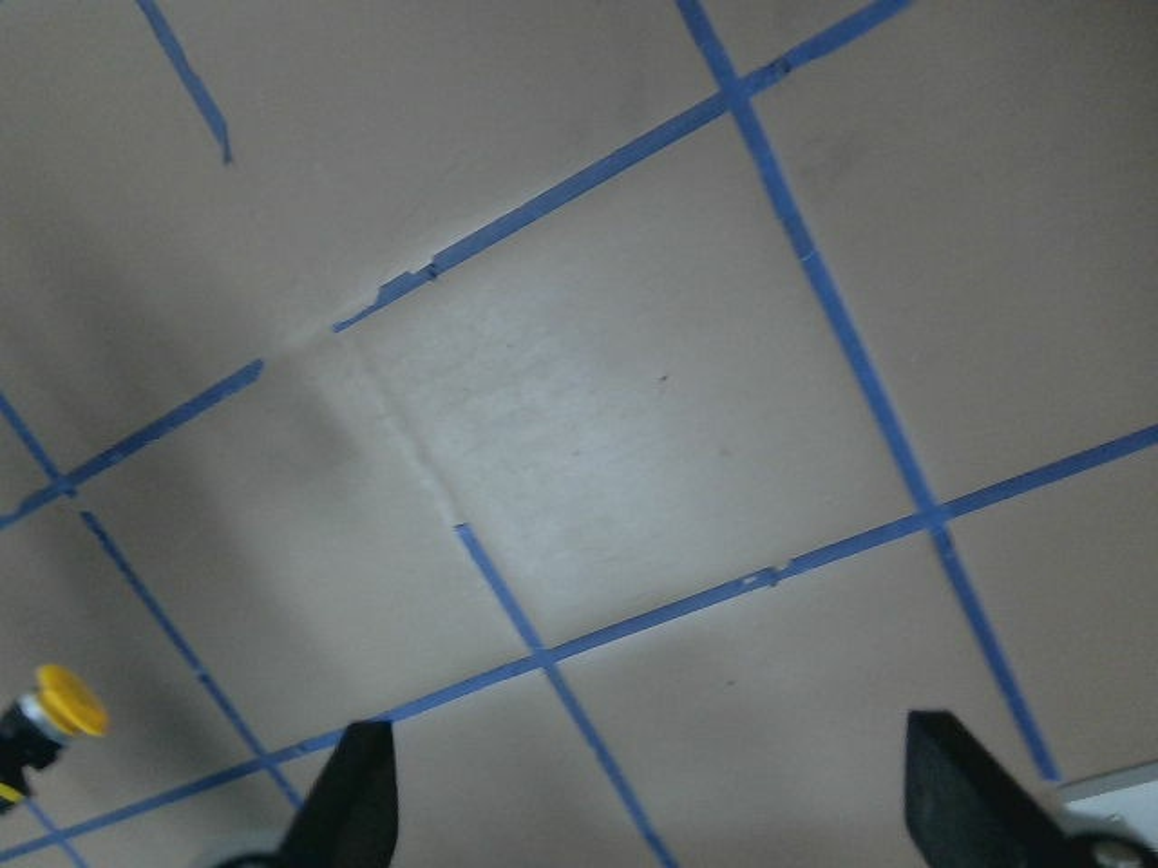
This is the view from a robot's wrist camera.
Q1. Is the yellow button @ x=69, y=704's width under 6 centimetres? Format: JSON
A1. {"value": true}

Q2. What does the yellow button @ x=69, y=704 measure lengthwise (centimeters)? Format: JSON
A2. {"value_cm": 4.6}

Q3. Distance of the yellow button @ x=69, y=704 from the lens (centimeters)? Format: JSON
A3. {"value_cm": 43.3}

